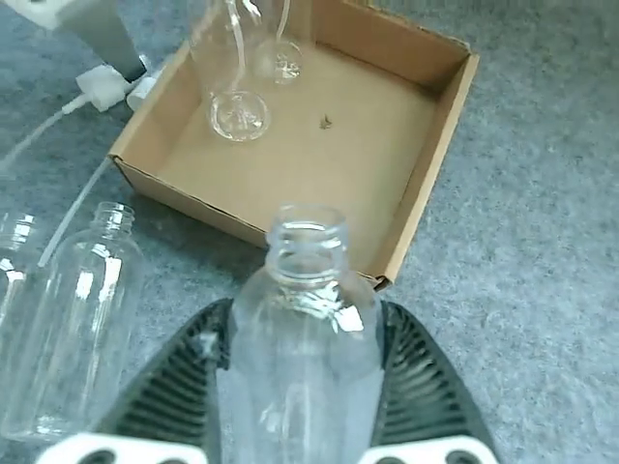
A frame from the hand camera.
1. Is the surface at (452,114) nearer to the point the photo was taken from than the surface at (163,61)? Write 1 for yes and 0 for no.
1
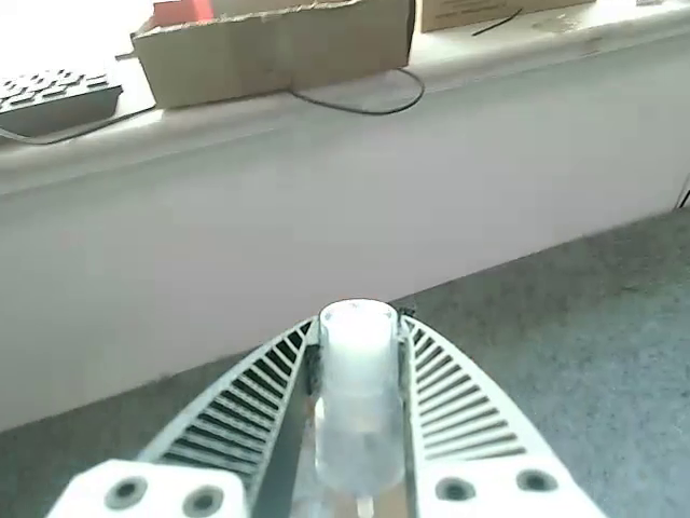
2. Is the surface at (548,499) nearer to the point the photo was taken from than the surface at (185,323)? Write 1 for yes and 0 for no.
1
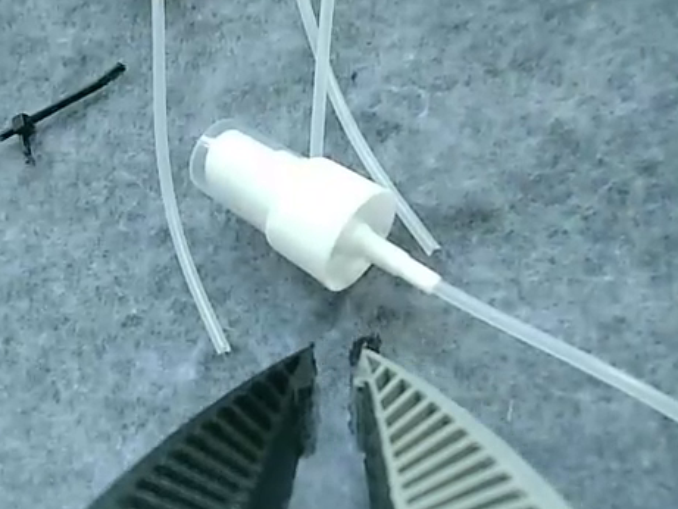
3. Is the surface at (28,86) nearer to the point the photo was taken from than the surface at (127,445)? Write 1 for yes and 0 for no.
0
